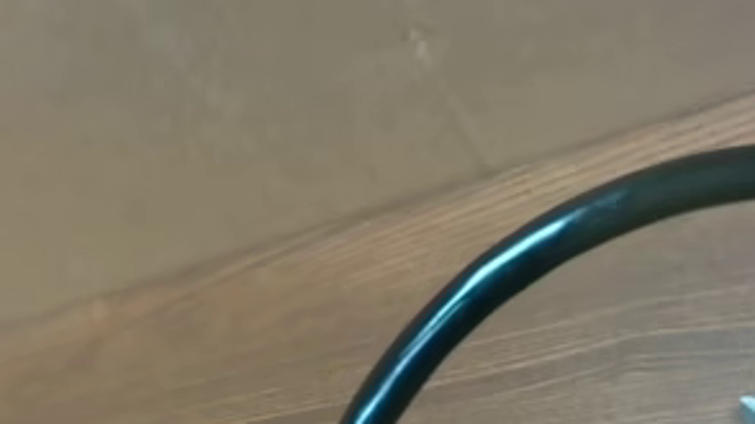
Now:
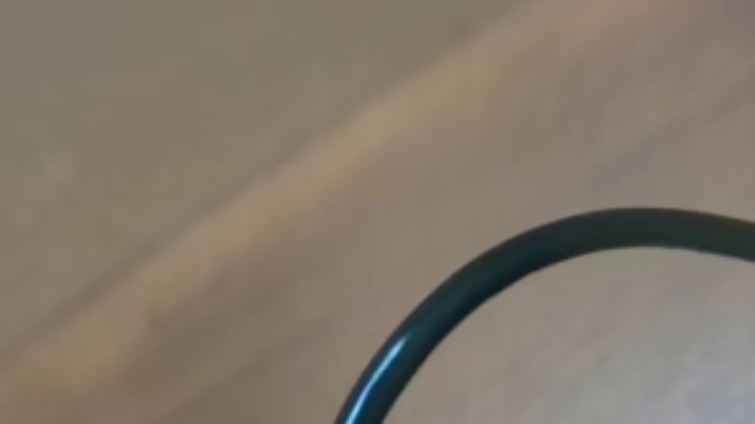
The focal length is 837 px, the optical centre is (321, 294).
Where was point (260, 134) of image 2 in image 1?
[671, 73]
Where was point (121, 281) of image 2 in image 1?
[435, 202]
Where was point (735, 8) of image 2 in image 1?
out of view
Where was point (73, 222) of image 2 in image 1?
[406, 121]
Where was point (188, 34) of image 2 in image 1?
out of view
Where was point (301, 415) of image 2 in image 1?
out of view
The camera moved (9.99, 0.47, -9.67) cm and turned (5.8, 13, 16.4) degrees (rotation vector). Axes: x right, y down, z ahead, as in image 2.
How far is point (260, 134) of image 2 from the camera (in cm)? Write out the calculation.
Match in image 1: (671, 73)
Lens distortion: small
Without the rotation = (671, 73) rotated by (-5.8, -13, -16.4) degrees = (403, 114)
Disparity in x = 403 - 260 = 143 px
Pixels from centre = 403 - 321 = 82 px
Depth = (focal length * move right - pixels from centre * move ahead) / disparity = (837 * 9.99 - 82 * (-9.67)) / 143 = (8361.63 - (-792.94)) / 143 = 9154.57 / 143 = 64.0 cm
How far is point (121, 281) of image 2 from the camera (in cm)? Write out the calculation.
Match in image 1: (435, 202)
Lens distortion: small
Without the rotation = (435, 202) rotated by (-5.8, -13, -16.4) degrees = (228, 285)
Disparity in x = 228 - 121 = 107 px
Pixels from centre = 228 - 321 = -93 px
Depth = (focal length * move right - pixels from centre * move ahead) / disparity = (837 * 9.99 - (-93) * (-9.67)) / 107 = (8361.63 - 899.31) / 107 = 7462.32 / 107 = 69.7 cm
